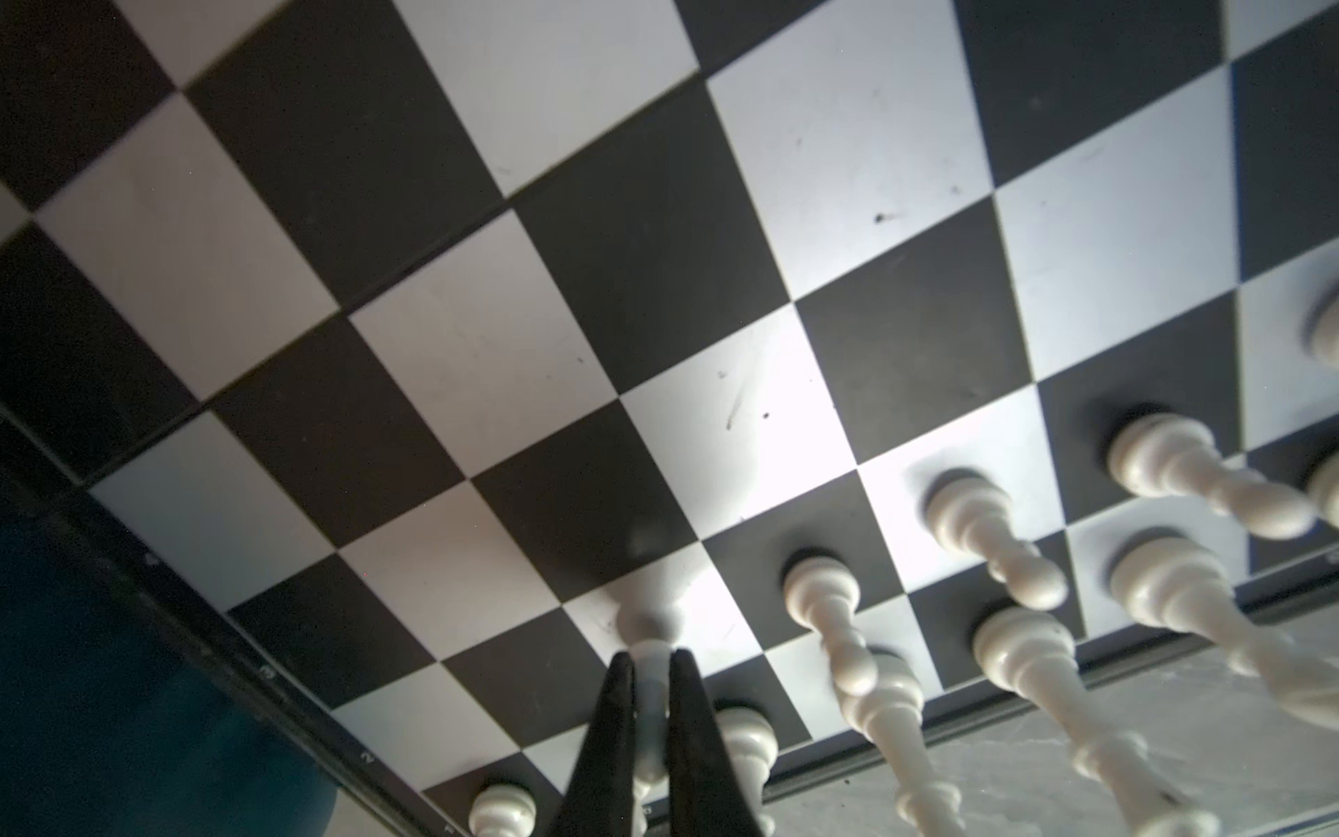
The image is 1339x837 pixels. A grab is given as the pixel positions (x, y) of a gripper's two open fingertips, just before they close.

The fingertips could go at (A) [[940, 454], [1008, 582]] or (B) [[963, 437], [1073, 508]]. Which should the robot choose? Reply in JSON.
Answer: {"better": "A", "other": "slips"}

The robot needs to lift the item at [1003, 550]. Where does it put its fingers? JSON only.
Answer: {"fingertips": [[920, 593], [1022, 442]]}

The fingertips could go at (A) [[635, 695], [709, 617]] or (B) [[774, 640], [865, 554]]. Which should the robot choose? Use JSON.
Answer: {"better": "B", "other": "misses"}

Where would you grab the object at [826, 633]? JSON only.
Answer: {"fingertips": [[744, 631], [905, 561]]}

